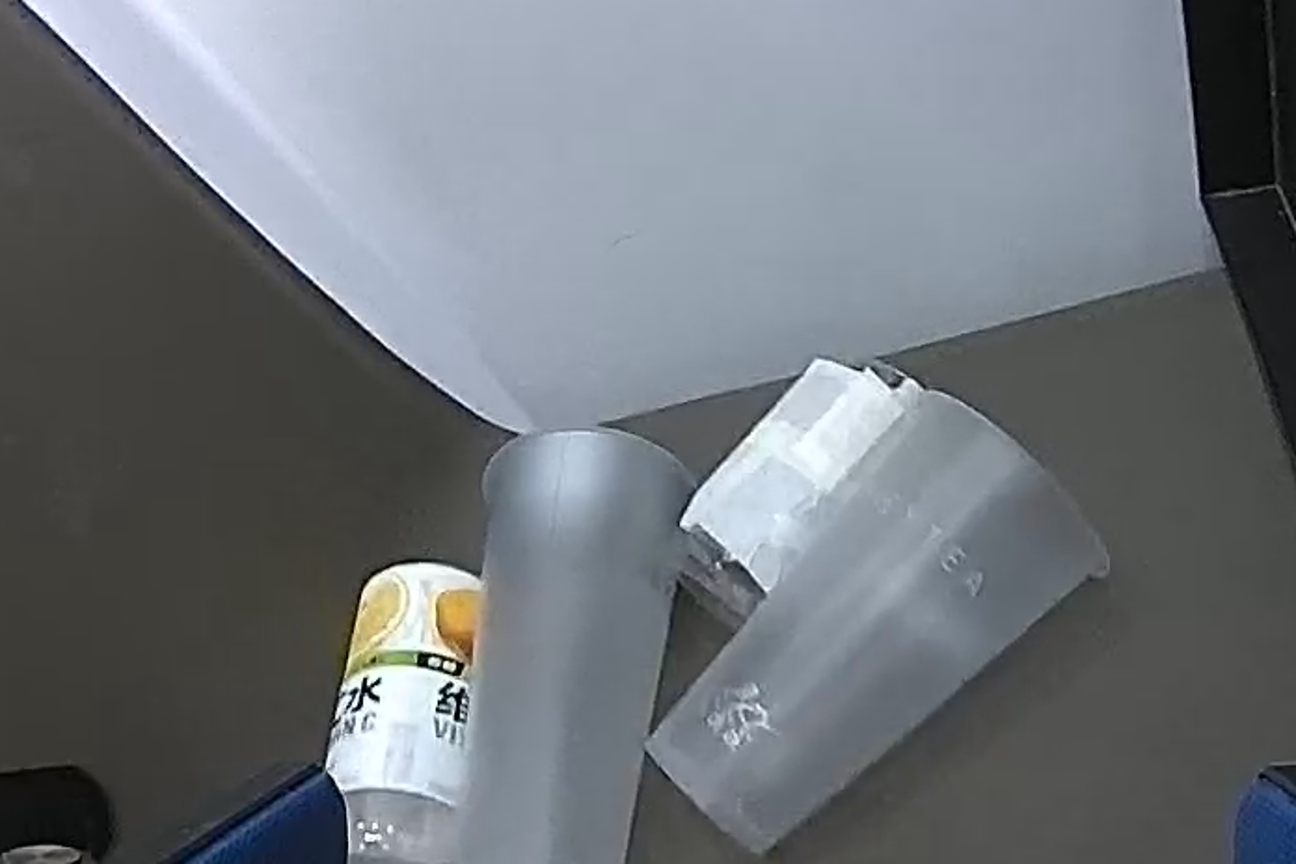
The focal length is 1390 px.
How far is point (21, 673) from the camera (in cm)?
40.7
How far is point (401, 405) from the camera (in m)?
0.590
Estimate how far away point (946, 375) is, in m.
0.552
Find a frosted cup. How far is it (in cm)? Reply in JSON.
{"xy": [948, 542], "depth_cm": 40.0}
